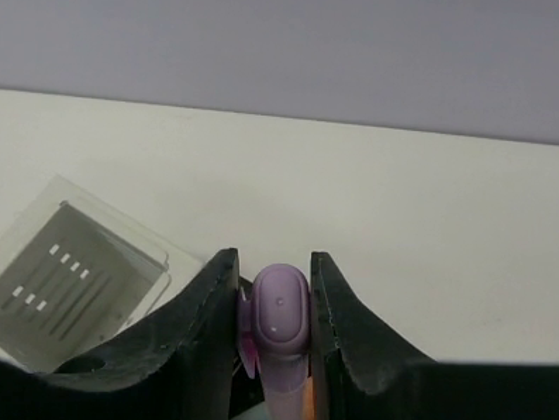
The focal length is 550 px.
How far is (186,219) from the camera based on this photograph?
0.438 metres

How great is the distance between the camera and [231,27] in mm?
391

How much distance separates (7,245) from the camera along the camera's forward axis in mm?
295

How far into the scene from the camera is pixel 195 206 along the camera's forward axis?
44.2 cm

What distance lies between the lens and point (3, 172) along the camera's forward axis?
1.577 feet

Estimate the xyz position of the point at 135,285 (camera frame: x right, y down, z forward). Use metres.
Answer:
(-0.098, 0.051, 0.383)

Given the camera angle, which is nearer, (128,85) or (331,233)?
(331,233)

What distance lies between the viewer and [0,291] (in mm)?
292

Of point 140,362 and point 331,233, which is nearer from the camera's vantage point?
point 140,362

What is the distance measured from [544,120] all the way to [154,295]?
0.319m

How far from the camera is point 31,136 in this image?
0.497 meters

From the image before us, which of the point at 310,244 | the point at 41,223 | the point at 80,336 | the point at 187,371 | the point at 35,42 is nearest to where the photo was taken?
the point at 187,371

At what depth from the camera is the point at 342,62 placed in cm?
40.2

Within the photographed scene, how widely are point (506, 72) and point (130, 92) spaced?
312mm

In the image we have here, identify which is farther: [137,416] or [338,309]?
[338,309]

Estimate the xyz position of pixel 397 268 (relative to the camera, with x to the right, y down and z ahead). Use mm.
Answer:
(85, 42, 398)

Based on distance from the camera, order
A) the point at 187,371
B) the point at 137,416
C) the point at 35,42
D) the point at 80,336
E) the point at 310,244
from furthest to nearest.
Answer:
the point at 35,42
the point at 310,244
the point at 80,336
the point at 187,371
the point at 137,416

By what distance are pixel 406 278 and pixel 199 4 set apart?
0.240 metres

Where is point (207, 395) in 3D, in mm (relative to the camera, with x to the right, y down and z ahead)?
(-13, 34, 104)

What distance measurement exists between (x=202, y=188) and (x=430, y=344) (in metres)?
0.212

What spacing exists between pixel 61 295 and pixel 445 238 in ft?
0.864

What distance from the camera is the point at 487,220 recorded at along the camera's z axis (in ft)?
1.334

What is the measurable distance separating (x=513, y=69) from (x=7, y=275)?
34.0 cm
